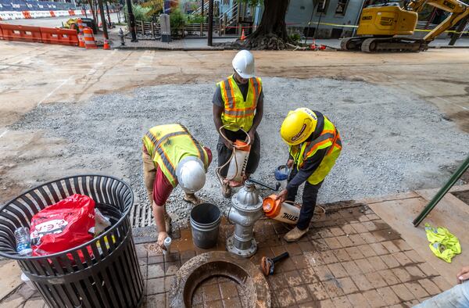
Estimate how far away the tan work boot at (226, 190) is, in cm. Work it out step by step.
Edges: (226, 182), (227, 198)
Physical size ~ 21.7 cm
Size in the image = sqrt((227 - 226)**2 + (198 - 182)**2) = 16 px
Focal length ~ 250 px
Depth = focal length * physical size / size in the image = 250 * 21.7 / 16 = 339.1 cm
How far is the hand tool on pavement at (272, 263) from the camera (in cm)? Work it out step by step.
Edges: (260, 263), (289, 256)
Physical size ~ 28.7 cm
Size in the image = sqrt((289 - 260)**2 + (263 - 256)**2) = 30 px
Depth = focal length * physical size / size in the image = 250 * 28.7 / 30 = 239.2 cm
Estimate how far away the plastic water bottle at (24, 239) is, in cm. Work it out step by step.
Edges: (20, 226), (25, 255)
Physical size ~ 19.1 cm
Size in the image = sqrt((25 - 20)**2 + (255 - 226)**2) = 29 px
Depth = focal length * physical size / size in the image = 250 * 19.1 / 29 = 164.7 cm
